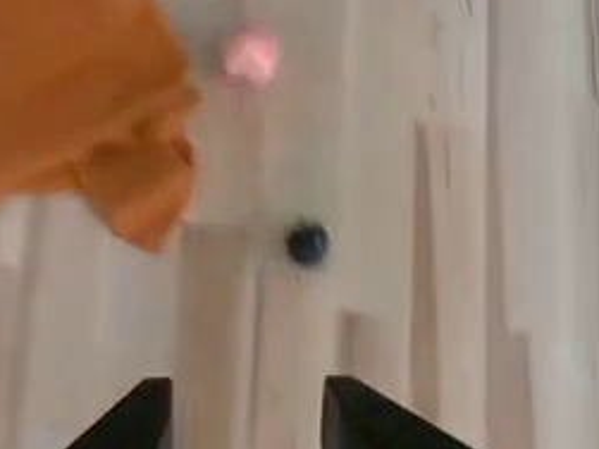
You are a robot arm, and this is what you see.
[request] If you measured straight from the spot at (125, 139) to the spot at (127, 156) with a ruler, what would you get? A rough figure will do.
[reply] 1 centimeter.
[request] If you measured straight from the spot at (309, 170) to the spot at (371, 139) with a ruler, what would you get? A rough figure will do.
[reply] 4 centimeters.
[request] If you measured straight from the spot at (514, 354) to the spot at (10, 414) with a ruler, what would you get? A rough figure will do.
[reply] 29 centimeters.
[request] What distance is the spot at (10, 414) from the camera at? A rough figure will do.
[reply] 39 centimeters.
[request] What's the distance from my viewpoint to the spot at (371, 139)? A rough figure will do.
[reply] 47 centimeters.
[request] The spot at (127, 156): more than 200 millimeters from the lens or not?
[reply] Yes.
